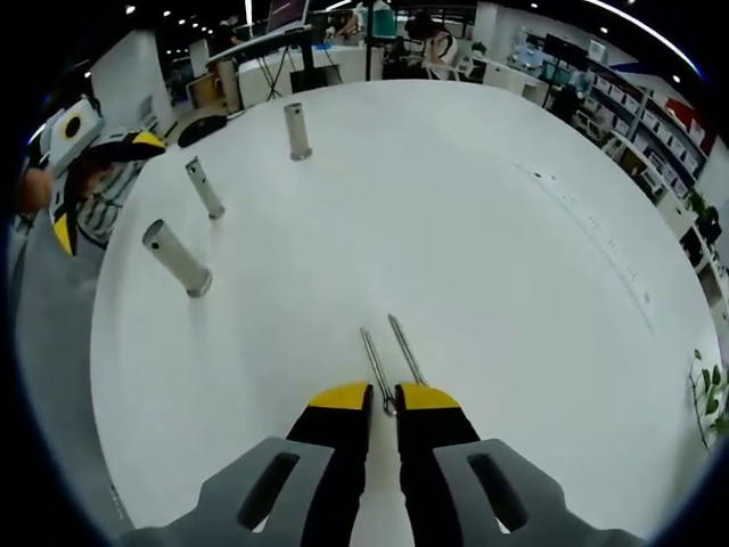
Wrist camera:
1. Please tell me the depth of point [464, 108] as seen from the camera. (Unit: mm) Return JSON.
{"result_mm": 373}
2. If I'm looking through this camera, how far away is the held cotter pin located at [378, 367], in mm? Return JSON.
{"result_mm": 129}
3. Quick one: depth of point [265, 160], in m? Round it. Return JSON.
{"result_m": 0.24}
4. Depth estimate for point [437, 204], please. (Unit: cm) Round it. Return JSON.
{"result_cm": 20}
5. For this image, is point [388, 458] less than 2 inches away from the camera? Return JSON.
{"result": false}
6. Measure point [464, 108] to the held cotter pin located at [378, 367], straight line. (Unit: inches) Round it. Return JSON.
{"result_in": 19}
